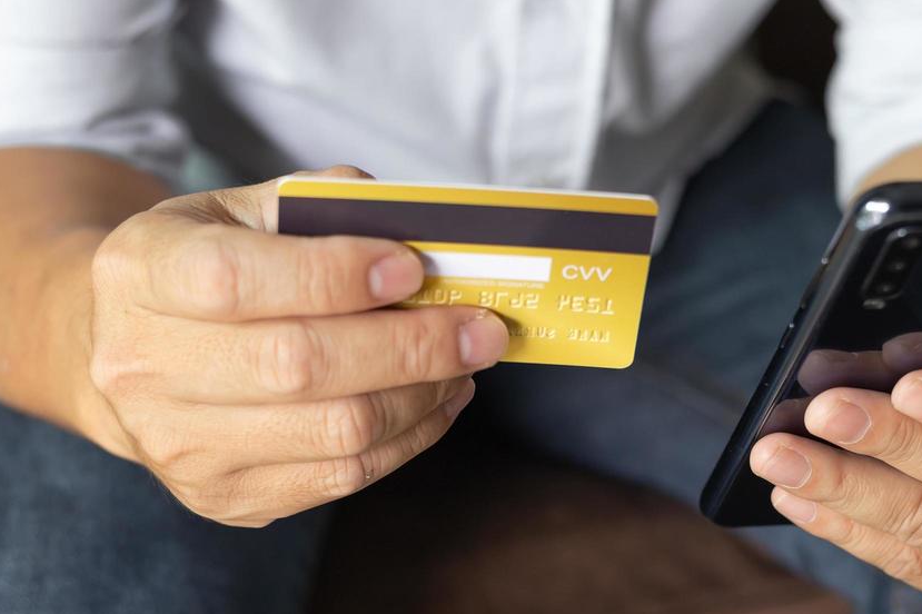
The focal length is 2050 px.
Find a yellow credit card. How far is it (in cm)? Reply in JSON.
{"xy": [503, 256], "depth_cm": 45.9}
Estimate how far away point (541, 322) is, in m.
0.475
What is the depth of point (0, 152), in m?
0.621
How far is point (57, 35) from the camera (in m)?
0.618
